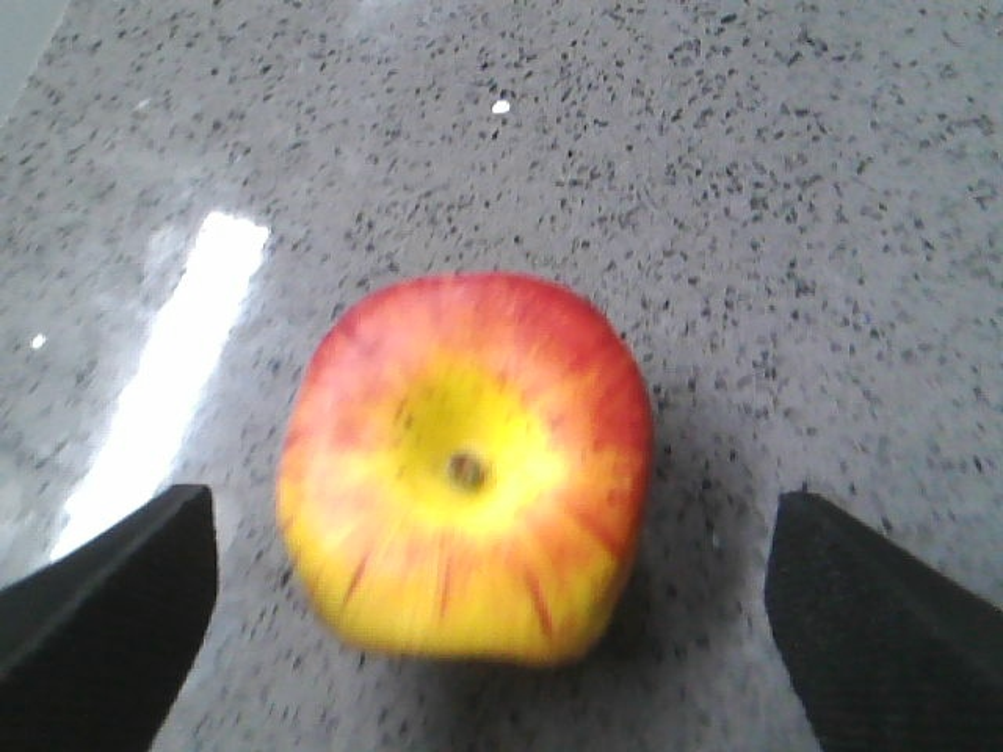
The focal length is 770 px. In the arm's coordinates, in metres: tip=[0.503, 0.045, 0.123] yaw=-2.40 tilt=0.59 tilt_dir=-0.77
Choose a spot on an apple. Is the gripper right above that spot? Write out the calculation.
Apple: pixel (464, 469)
Where the gripper would land: (501, 544)
Offset right in the image ≈ -0.005 m
Offset up in the image ≈ 0.012 m
Image right, in the arm's axes = (cos(yaw), sin(yaw)) = (cos(-2.40), sin(-2.40)) = (-0.737, -0.675)
Image up, in the arm's axes = (-sin(yaw), cos(yaw)) = (0.675, -0.737)
Move = offset right × image right + offset up × image up = -0.005 × (-0.737, -0.675) + 0.012 × (0.675, -0.737) = (0.012, -0.005) m
New position = tip + move = (0.503, 0.045) + (0.012, -0.005) = (0.515, 0.040) m
Distance to move = √(0.012² + (-0.005)²) = 0.013 m
Lined up (within 0.02 m)? 0.013 < 0.02, so yes
